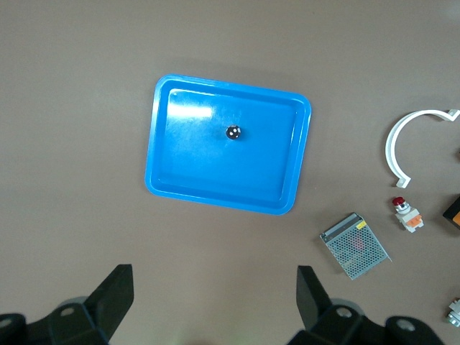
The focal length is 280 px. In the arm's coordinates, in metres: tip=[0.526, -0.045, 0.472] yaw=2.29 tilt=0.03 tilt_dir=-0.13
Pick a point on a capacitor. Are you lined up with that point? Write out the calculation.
Capacitor: at (234, 132)
Where the gripper would land: (232, 180)
Error right in the picture: about 0.009 m
Error up in the picture: about 0.107 m
Picture right, in the arm's axes = (cos(yaw), sin(yaw)) = (cos(2.29), sin(2.29)) = (-0.659, 0.752)
Picture up, in the arm's axes = (-sin(yaw), cos(yaw)) = (-0.752, -0.659)
Move = error right * picture right + error up * picture up = 0.009 * (-0.659, 0.752) + 0.107 * (-0.752, -0.659) = (-0.086, -0.064) m
New position = tip + move = (0.526, -0.045) + (-0.086, -0.064) = (0.440, -0.109) m
Distance to move = sqrt((-0.086)^2 + (-0.064)^2) = 0.107 m
Lined up (within 0.02 m)? 0.107 >= 0.02, so no
